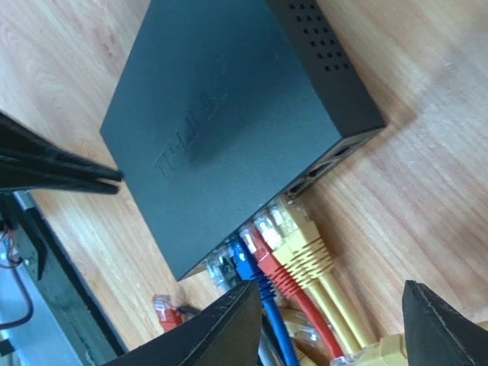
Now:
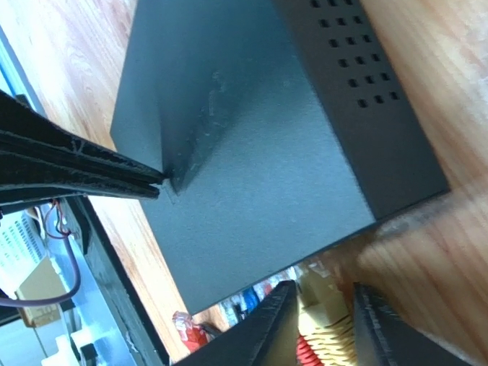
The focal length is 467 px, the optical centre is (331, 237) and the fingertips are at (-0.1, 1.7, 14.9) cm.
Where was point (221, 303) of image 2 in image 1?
[205, 262]
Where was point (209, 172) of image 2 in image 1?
[205, 140]
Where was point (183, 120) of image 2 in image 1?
[183, 105]
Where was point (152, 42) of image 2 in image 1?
[155, 46]
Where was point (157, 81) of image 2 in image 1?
[158, 76]
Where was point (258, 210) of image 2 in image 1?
[250, 157]
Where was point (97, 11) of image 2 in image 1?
[77, 36]
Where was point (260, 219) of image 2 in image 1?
[252, 164]
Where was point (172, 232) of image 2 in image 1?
[163, 199]
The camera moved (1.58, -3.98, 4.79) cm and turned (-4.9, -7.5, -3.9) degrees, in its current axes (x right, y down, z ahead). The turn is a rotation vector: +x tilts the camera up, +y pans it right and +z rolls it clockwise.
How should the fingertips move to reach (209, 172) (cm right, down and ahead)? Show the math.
Match in image 1: (205, 140)
Lens distortion: small
With the camera's turn undone = (205, 140) rotated by (4.9, 7.5, 3.9) degrees = (275, 94)
Disparity in y = 94 - 172 = -78 px
Pixels from centre = 94 - 237 = -143 px
Depth = (focal length × move down - pixels from centre × move ahead) / disparity = (467 × (-3.98) - (-143) × 4.79) / (-78) = (-1858.66 - (-684.97)) / (-78) = -1173.69 / (-78) = 15.0 cm
Right of the camera = (x - centre x) × depth / focal length = (209 - 331) × 15.0 / 467 = -3.9 cm
Down from the camera = (y - centre y) × depth / focal length = (172 - 237) × 15.0 / 467 = -2.1 cm
Offset = (right, down, depth) - fingertips = (-3.9, -2.1, 15.0) - (-0.1, 1.7, 14.9) = (-3.8, -3.8, 0.1) cm
Between the fingers? no
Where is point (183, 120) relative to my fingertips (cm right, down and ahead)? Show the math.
Match in image 1: (183, 105)
Lens distortion: small
With the camera's turn undone = (183, 105) rotated by (4.9, 7.5, 3.9) degrees = (255, 58)
Disparity in x = 255 - 183 = 72 px
Pixels from centre = 255 - 331 = -76 px
Depth = (focal length × move right - pixels from centre × move ahead) / disparity = (467 × 1.58 - (-76) × 4.79) / 72 = (737.86 - (-364.04)) / 72 = 1101.9 / 72 = 15.3 cm
Right of the camera = (x - centre x) × depth / focal length = (183 - 331) × 15.3 / 467 = -4.8 cm
Down from the camera = (y - centre y) × depth / focal length = (120 - 237) × 15.3 / 467 = -3.8 cm
Offset = (right, down, depth) - fingertips = (-4.8, -3.8, 15.3) - (-0.1, 1.7, 14.9) = (-4.7, -5.5, 0.4) cm
Between the fingers? no
